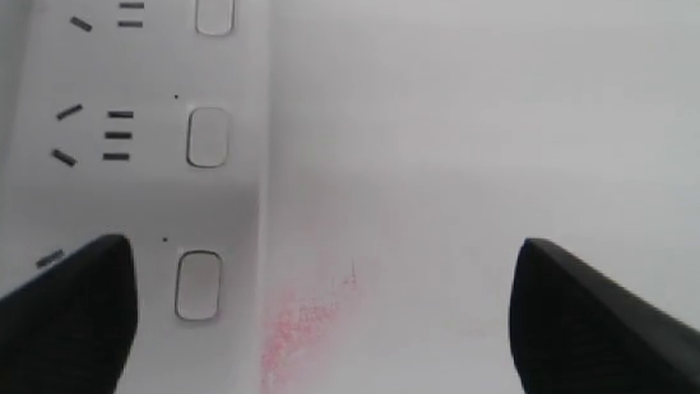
Q1. From the wrist camera, does the power strip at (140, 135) show up left or right of the gripper?
[1] right
[2] left
A1. 2

Q2. tell me up or down in the wrist image to point at the power strip
[1] up
[2] down
A2. 1

Q3. What is the remaining forward travel for the fingers to reach the power strip?
[1] 7 centimetres
[2] 2 centimetres
[3] 4 centimetres
[4] 1 centimetre
A3. 1

